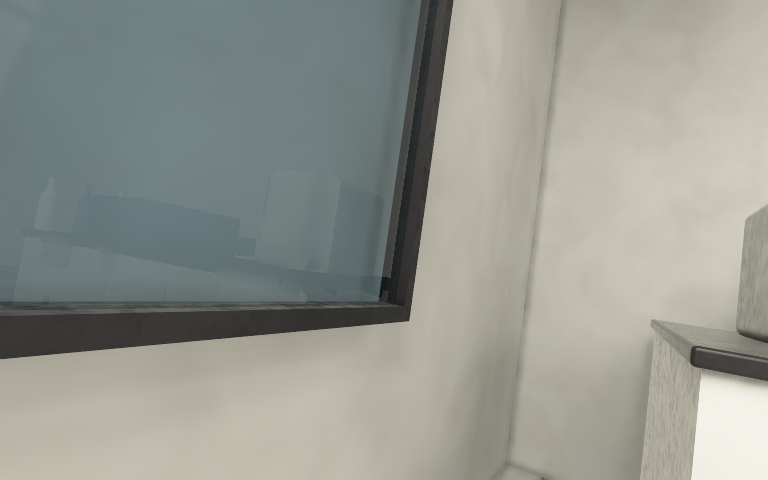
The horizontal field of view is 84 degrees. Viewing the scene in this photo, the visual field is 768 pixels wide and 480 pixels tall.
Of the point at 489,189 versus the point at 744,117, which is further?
the point at 744,117

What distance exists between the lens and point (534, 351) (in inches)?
89.47

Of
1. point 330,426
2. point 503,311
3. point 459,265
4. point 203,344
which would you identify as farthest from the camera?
point 503,311

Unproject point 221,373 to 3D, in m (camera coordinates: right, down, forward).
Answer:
(-0.223, 0.183, 0.583)

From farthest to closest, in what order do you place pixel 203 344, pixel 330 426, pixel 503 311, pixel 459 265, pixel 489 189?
pixel 503 311 > pixel 489 189 > pixel 459 265 > pixel 330 426 > pixel 203 344

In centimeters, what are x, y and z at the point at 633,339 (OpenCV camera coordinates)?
(120.9, 48.2, 206.1)

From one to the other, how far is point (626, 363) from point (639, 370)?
0.195 feet

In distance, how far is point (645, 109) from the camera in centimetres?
215.9

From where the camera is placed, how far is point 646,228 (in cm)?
209.2

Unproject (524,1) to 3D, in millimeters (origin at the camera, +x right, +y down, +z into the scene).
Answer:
(580, -984, 1755)

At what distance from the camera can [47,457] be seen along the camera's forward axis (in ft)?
1.35

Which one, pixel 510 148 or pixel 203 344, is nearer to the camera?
pixel 203 344

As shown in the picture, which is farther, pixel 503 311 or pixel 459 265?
pixel 503 311

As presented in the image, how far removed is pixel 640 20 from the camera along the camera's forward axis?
2222mm

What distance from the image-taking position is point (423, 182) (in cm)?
84.9

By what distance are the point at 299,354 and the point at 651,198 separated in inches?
80.63

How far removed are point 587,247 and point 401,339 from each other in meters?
1.55

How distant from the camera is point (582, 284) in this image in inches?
86.61

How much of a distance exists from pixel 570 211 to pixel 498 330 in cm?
83.4

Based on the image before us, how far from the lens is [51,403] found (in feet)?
1.34

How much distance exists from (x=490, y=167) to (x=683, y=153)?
1.18 meters

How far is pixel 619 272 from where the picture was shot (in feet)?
6.97

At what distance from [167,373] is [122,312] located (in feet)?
0.60
